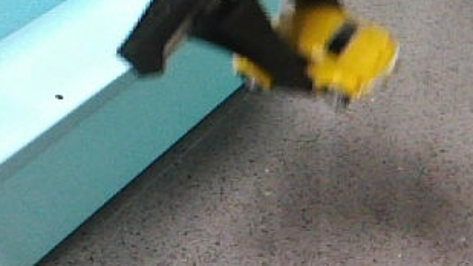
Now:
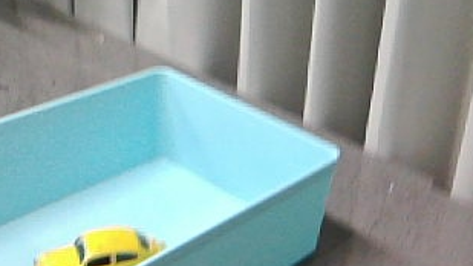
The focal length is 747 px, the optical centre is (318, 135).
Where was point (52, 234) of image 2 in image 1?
[0, 76]
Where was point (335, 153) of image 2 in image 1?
out of view
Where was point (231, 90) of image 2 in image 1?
out of view
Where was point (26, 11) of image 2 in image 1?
out of view
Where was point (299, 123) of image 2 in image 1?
out of view
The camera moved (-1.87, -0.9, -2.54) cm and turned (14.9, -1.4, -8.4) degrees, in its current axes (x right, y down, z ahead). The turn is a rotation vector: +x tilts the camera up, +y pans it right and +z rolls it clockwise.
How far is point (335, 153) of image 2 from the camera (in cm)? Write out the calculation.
Same point in image 1: out of view, so can't triangulate
Estimated depth: about 64.1 cm
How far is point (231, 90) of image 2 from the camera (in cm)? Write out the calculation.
Same point in image 1: out of view, so can't triangulate
Estimated depth: about 97.3 cm
